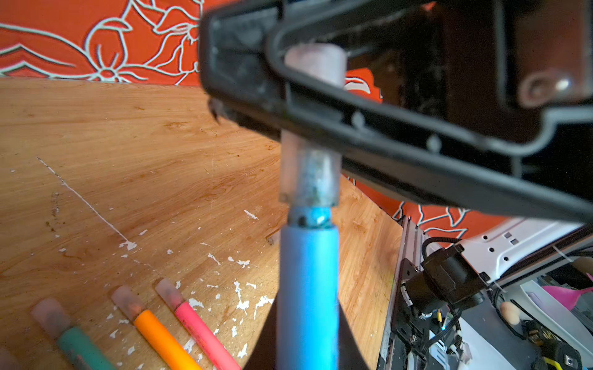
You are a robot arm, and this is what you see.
From the camera, pixel column 165, row 270 is more distant than pixel column 77, row 303 by 5 cm.
The range from the camera to pixel column 487, row 318 is 52 cm.
A string stretched from pixel column 77, row 303 to pixel column 165, row 270 would measure 7 cm.
Measured from the camera, pixel column 464, row 328 sits behind pixel column 461, row 302 by 11 cm.
